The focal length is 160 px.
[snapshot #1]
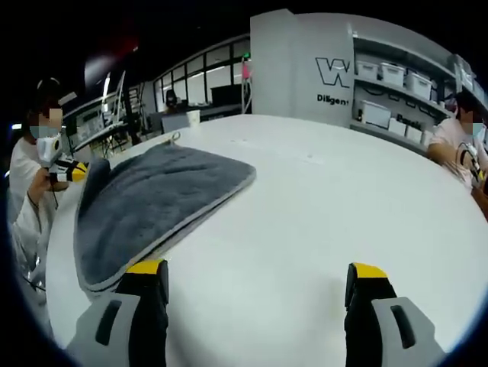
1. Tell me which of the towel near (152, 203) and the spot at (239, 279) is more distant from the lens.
towel near (152, 203)
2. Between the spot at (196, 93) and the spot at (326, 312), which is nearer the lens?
spot at (326, 312)
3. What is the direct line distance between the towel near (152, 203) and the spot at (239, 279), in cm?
16.6
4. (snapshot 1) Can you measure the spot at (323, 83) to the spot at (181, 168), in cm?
255.3
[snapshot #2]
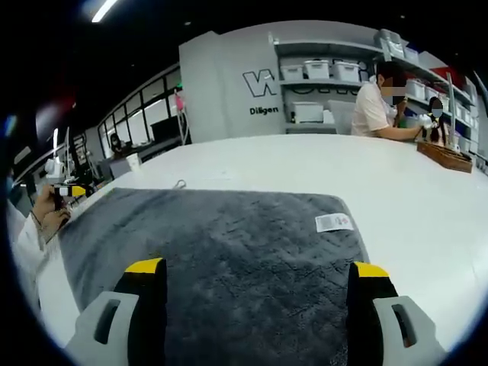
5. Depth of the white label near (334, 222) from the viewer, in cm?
19.3
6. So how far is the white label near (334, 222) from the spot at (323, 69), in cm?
195.0
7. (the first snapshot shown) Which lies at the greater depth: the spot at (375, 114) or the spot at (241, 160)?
spot at (375, 114)
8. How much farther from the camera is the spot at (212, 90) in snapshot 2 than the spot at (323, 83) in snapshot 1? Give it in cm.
36.5
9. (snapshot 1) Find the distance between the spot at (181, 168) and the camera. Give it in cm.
29.3
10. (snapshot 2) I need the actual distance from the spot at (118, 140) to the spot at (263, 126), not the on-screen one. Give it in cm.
294.0
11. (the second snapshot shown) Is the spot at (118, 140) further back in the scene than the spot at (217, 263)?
yes
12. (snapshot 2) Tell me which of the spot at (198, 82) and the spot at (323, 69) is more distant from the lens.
spot at (198, 82)
